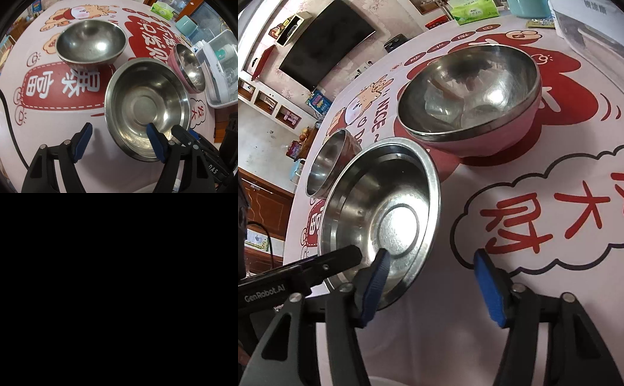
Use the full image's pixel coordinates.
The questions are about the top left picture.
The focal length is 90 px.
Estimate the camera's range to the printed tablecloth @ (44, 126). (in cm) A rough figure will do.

11 centimeters

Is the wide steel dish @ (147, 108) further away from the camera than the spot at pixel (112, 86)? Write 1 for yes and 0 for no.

1

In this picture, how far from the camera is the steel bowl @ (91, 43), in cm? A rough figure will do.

13 centimeters

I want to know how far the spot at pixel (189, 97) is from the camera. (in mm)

132 millimeters

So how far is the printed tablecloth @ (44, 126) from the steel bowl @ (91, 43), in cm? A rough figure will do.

17 centimeters

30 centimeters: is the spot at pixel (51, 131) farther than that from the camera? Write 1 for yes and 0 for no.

0

